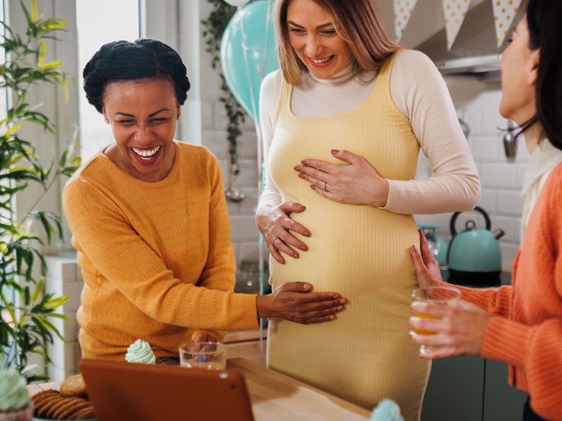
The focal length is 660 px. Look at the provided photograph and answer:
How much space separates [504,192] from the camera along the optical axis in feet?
10.3

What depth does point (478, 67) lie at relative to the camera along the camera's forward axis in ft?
8.93

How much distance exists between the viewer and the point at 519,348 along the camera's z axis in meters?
0.92

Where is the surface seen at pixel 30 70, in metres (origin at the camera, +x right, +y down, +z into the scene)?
(-0.96, -0.54, 2.51)

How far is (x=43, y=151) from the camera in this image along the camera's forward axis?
10.3 feet

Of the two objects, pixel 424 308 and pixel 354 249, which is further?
pixel 354 249

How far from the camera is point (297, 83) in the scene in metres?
1.60

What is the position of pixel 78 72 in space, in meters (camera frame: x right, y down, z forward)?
(-0.98, -0.67, 3.19)

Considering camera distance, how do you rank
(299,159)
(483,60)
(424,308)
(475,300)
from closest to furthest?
(424,308) → (475,300) → (299,159) → (483,60)

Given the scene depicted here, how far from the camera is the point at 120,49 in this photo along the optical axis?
149 centimetres

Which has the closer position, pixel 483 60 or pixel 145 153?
pixel 145 153

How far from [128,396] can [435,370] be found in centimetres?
196

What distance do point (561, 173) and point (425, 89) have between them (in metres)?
0.58

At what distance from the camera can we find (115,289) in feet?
5.03

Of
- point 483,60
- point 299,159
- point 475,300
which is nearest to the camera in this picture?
point 475,300

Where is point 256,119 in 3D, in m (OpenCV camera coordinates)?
(-0.10, -0.37, 2.69)

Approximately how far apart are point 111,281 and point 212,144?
6.36ft

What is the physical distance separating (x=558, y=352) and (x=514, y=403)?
1754 mm

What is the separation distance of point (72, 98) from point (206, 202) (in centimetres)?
177

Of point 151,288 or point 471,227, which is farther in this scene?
point 471,227

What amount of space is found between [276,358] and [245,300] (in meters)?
0.19

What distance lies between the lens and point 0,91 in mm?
2972

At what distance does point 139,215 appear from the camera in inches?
61.6
